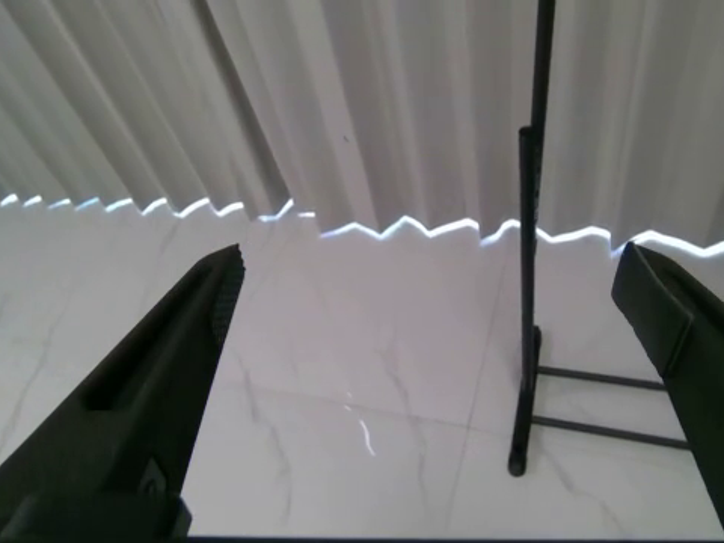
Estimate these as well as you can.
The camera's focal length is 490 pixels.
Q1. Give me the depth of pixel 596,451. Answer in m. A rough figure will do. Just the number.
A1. 1.0

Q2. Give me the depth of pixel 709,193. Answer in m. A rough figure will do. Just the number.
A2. 1.2

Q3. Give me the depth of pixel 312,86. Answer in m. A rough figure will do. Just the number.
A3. 1.4

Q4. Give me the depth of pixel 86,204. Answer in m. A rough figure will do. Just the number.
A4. 2.1

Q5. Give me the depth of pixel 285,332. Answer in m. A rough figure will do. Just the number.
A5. 1.5

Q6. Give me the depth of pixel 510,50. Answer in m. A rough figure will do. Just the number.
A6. 1.2

